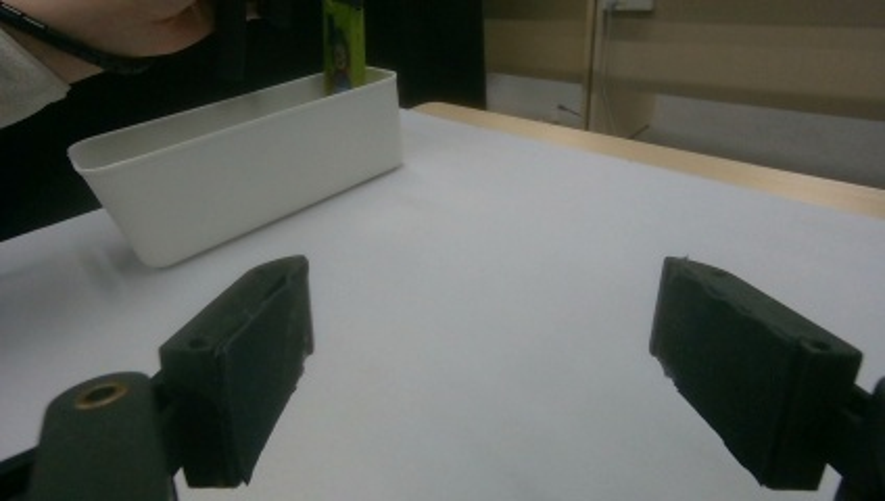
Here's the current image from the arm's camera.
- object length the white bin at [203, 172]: 25.7 cm
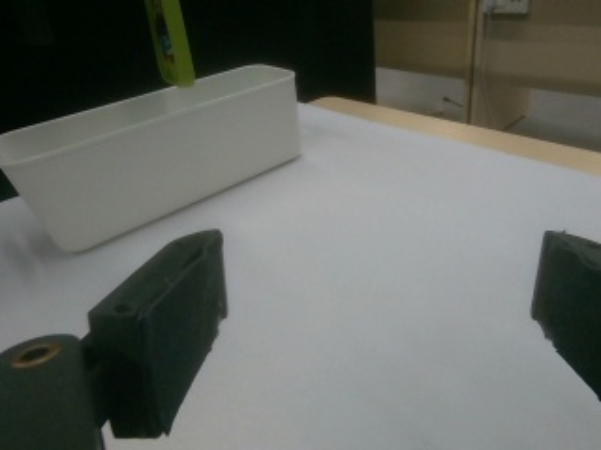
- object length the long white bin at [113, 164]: 25.7 cm
